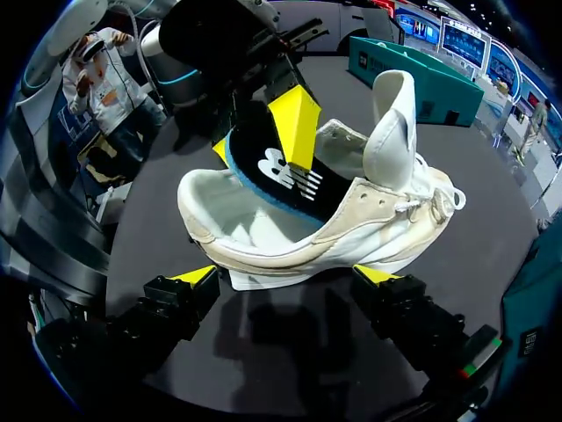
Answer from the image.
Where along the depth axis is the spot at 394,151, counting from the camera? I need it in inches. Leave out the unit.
3
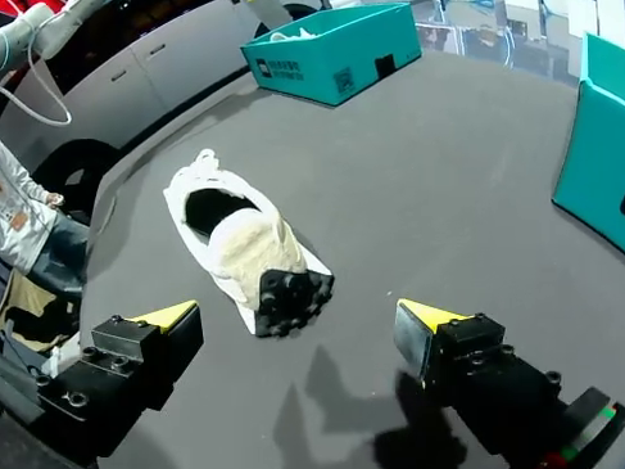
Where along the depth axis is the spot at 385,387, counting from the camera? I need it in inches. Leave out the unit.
7
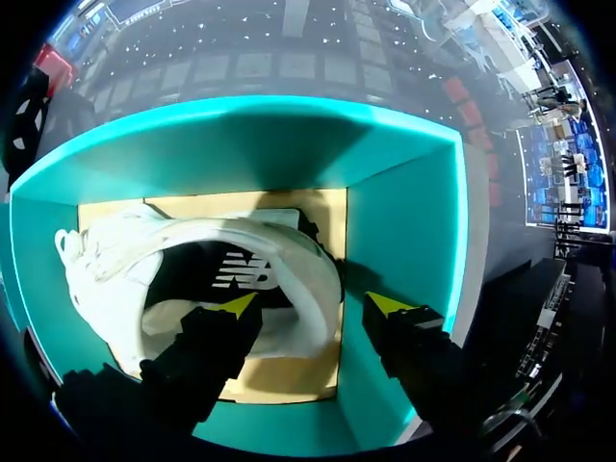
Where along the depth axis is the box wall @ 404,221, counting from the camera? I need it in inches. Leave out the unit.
4
